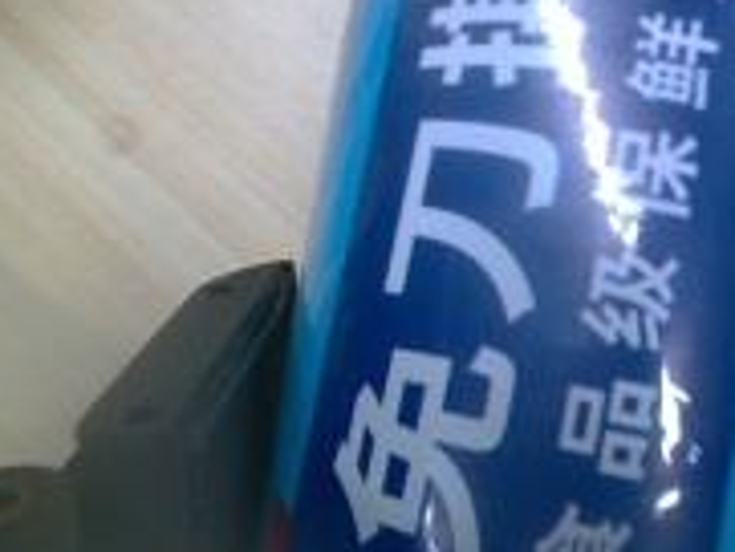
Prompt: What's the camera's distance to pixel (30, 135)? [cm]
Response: 14.0 cm

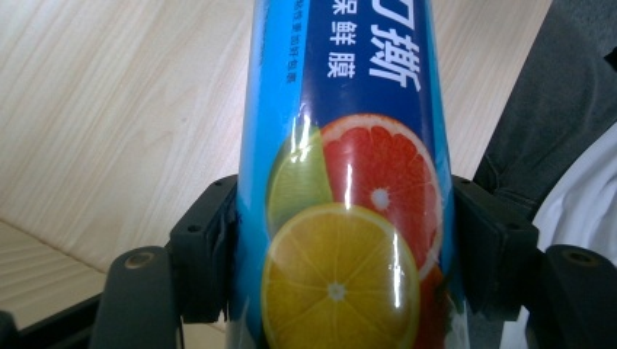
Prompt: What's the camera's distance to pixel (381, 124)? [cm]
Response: 7.0 cm

